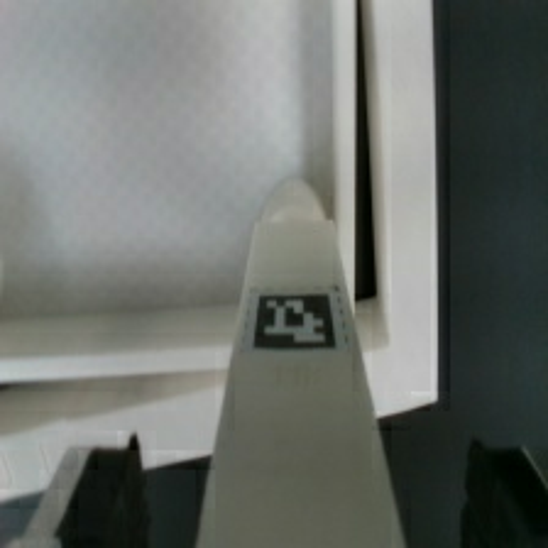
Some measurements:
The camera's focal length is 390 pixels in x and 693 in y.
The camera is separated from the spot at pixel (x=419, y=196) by 0.159 metres.
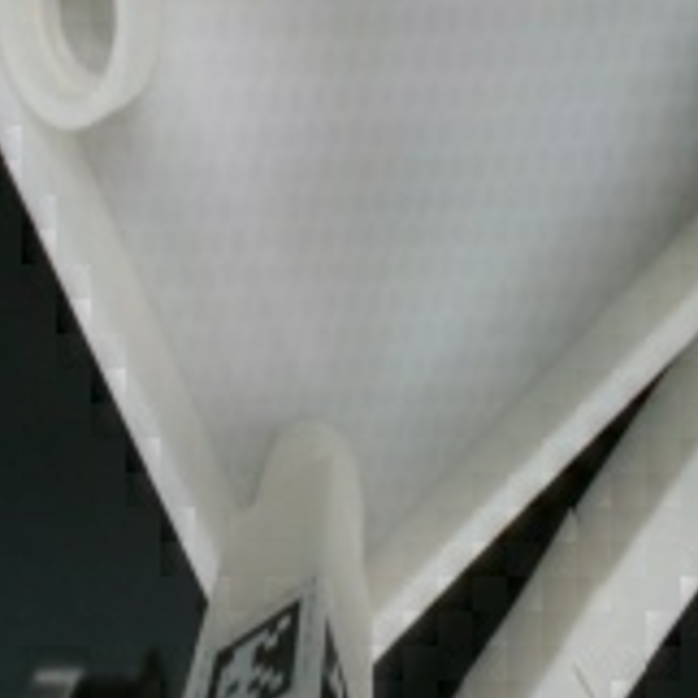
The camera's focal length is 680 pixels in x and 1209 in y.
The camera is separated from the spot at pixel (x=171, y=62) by 0.202 metres.
